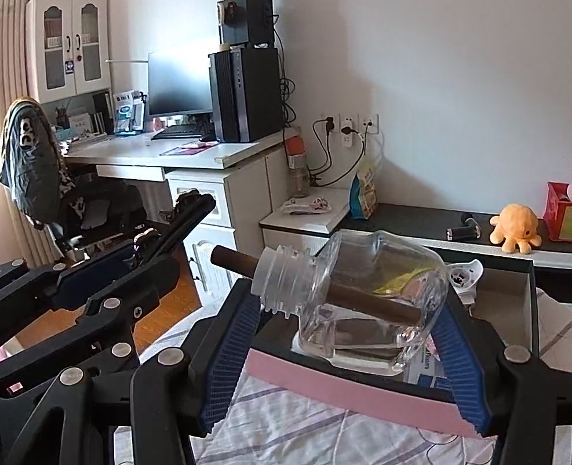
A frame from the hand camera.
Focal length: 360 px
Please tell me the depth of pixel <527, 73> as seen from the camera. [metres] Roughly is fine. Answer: 1.01 metres
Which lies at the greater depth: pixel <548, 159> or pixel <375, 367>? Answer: pixel <548, 159>
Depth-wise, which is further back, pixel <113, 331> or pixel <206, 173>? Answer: pixel <206, 173>
